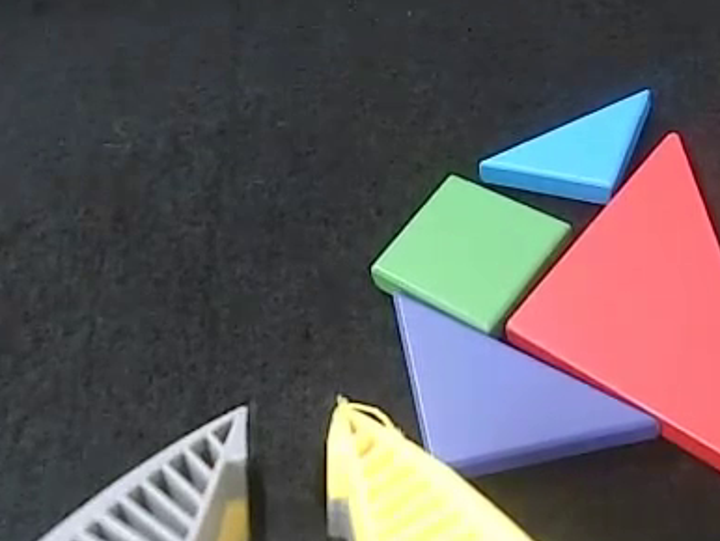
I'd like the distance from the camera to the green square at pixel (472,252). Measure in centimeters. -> Roughly 20.6 cm from the viewpoint.
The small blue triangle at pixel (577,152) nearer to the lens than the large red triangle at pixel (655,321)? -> No.
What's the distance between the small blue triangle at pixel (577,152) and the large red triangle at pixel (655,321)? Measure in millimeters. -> Close to 53 mm.
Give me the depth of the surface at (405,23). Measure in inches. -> The depth is 10.8 in.
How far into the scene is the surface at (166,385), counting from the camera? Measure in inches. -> That's 8.6 in.
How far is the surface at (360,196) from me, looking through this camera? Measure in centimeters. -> 23.9 cm from the camera.
